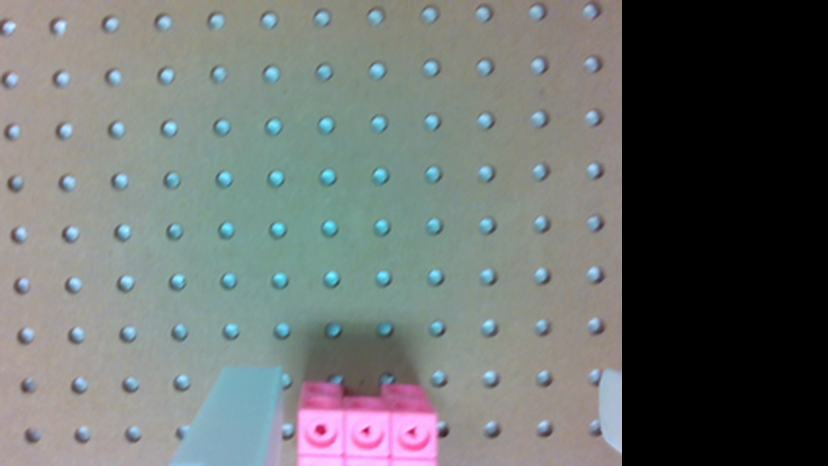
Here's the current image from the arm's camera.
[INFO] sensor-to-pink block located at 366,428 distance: 25.5 cm
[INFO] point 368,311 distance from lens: 29.1 cm
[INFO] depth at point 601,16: 28.0 cm
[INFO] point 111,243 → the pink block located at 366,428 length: 14.8 cm
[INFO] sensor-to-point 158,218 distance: 29.1 cm
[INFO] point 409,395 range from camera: 27.7 cm
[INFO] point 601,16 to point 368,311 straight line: 17.6 cm
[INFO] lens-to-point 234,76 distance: 28.5 cm
